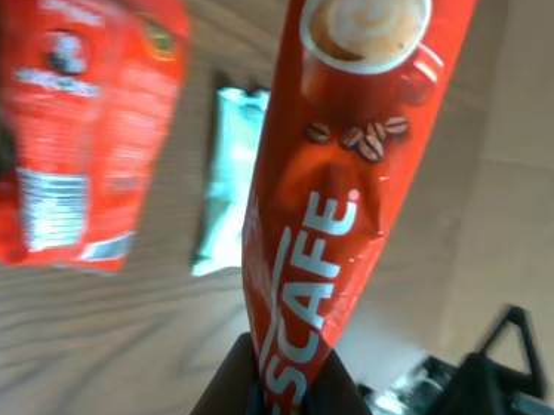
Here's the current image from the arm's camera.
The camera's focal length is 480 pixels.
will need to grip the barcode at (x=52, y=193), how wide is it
Approximately 2.5 centimeters

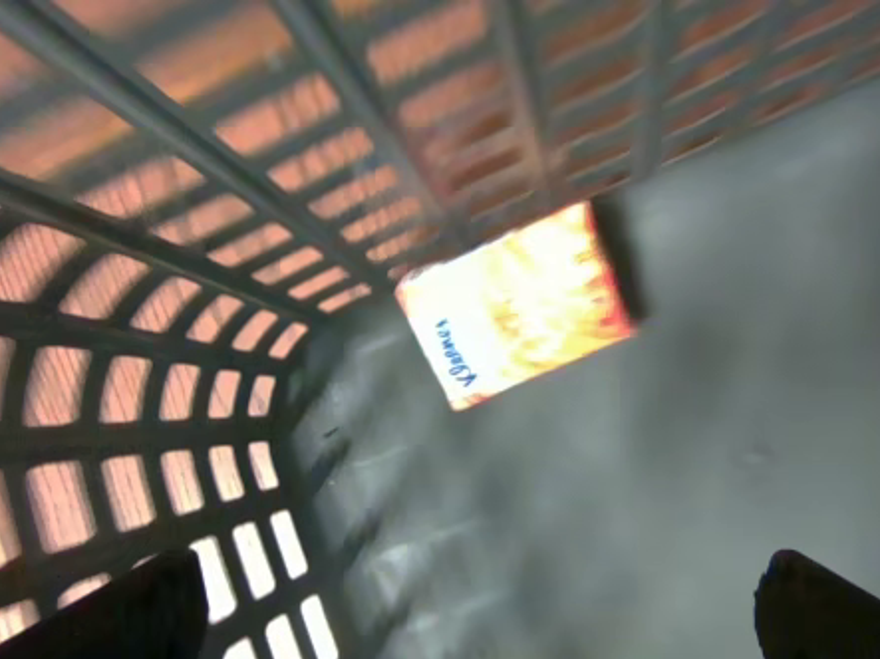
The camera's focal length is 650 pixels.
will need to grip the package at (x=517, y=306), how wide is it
Approximately 5.0 centimeters

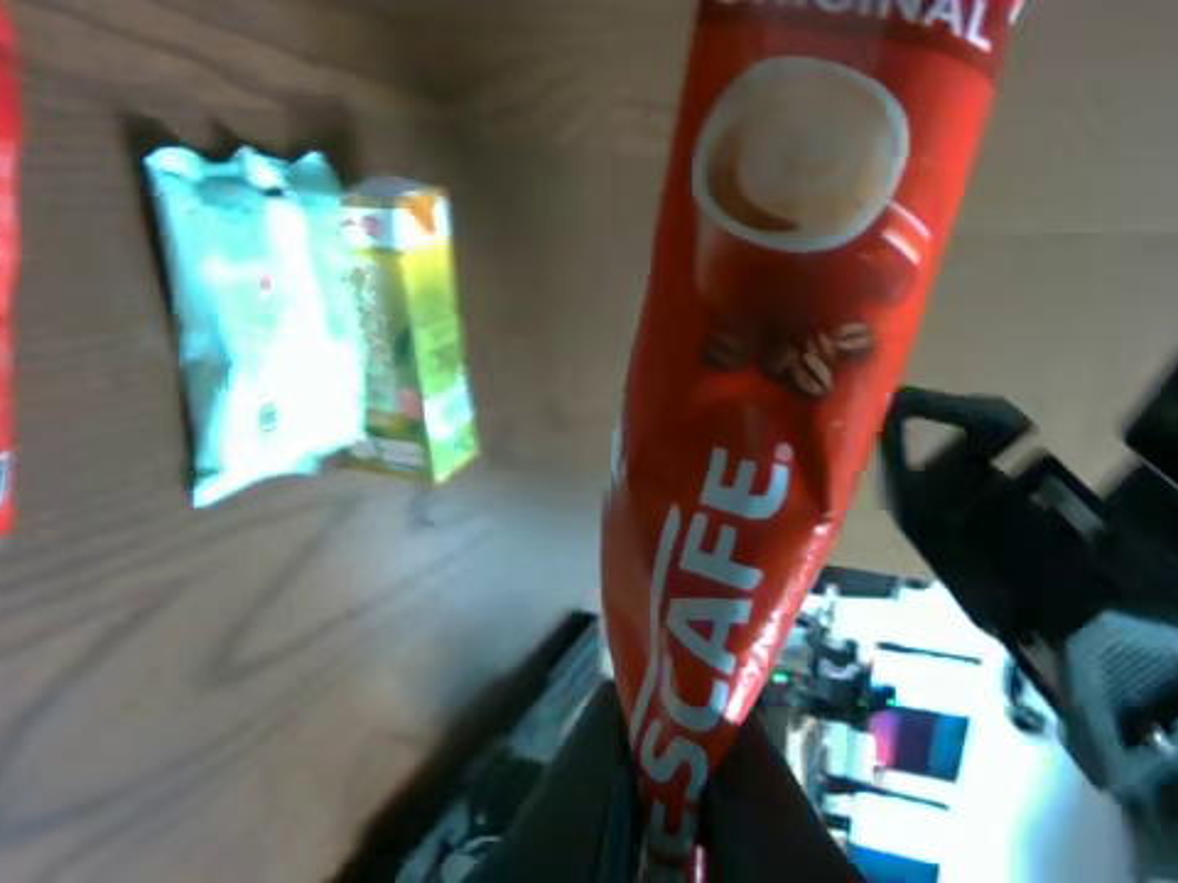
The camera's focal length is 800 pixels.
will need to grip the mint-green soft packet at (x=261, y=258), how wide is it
Approximately 6.5 centimeters

